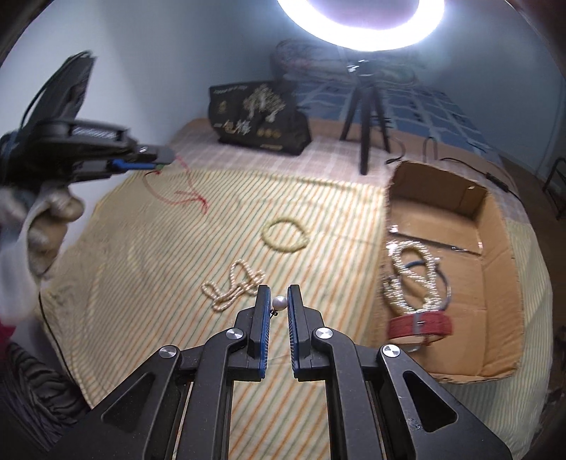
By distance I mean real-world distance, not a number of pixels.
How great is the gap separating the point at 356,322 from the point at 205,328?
0.158m

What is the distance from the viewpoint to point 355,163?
364mm

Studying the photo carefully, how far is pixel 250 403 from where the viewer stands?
157mm

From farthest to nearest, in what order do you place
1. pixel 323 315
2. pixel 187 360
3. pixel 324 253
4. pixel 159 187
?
pixel 159 187 → pixel 324 253 → pixel 323 315 → pixel 187 360

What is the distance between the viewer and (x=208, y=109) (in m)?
0.433

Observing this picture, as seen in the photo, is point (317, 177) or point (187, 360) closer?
point (187, 360)

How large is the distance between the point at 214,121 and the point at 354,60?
0.333 metres

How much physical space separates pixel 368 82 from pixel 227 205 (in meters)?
0.310

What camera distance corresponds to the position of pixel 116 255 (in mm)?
296

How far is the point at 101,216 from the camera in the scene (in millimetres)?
368

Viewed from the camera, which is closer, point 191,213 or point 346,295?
point 346,295

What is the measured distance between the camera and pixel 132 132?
0.430m

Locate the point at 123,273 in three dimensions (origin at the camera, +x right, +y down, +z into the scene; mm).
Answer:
(-238, 59, 271)

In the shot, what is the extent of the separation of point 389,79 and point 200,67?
0.826m

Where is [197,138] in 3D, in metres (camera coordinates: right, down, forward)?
(-0.220, -0.262, 0.522)

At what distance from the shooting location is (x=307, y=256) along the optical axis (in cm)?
25.3

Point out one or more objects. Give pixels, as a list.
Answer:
- cardboard box (495, 269)

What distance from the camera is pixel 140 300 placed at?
24.2 cm
